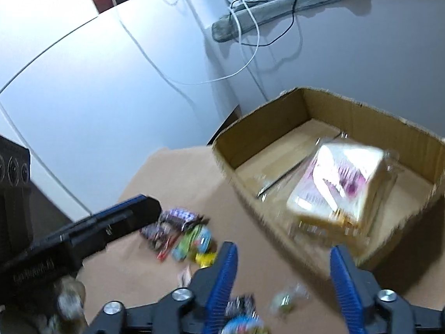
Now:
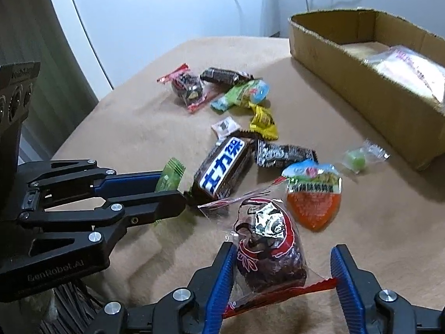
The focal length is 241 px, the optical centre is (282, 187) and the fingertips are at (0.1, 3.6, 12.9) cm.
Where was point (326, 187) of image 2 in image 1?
out of view
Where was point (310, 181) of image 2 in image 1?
out of view
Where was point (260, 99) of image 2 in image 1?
[204, 249]
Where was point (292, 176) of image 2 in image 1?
out of view
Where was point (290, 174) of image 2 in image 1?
[226, 333]
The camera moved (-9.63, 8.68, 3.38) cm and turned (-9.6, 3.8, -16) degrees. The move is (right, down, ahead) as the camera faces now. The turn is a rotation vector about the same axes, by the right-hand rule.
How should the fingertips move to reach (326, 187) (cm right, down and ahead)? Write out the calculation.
Match in image 1: out of view, so can't triangulate
Estimated depth ≈ 15.8 cm
Right of the camera = (x - centre x) * depth / focal length = (326 - 282) * 15.8 / 241 = 2.9 cm
Down from the camera = (y - centre y) * depth / focal length = (187 - 187) * 15.8 / 241 = 0.0 cm
Offset = (right, down, depth) - fingertips = (2.9, 0.0, 15.8) - (0.1, 3.6, 12.9) = (2.8, -3.6, 2.9) cm
Between the fingers? no
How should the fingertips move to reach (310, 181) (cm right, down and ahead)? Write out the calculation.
Match in image 1: out of view, so can't triangulate
Estimated depth ≈ 15.7 cm
Right of the camera = (x - centre x) * depth / focal length = (310 - 282) * 15.7 / 241 = 1.8 cm
Down from the camera = (y - centre y) * depth / focal length = (181 - 187) * 15.7 / 241 = -0.4 cm
Offset = (right, down, depth) - fingertips = (1.8, -0.4, 15.7) - (0.1, 3.6, 12.9) = (1.7, -4.0, 2.8) cm
Between the fingers? no
